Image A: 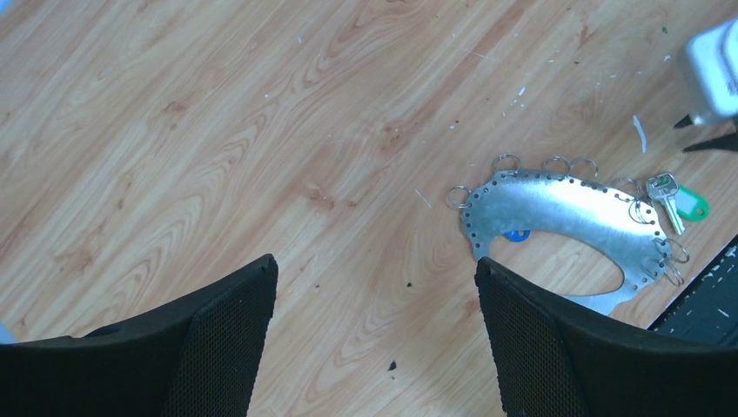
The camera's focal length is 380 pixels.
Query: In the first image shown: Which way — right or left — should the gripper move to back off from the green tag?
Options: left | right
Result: left
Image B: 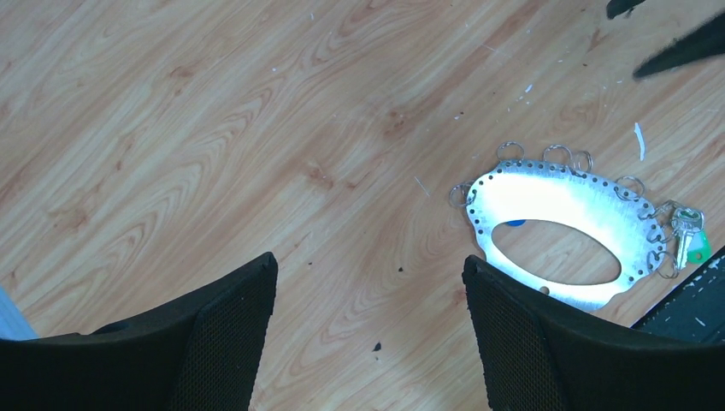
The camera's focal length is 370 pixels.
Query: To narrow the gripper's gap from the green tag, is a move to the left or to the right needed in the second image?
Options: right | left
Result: right
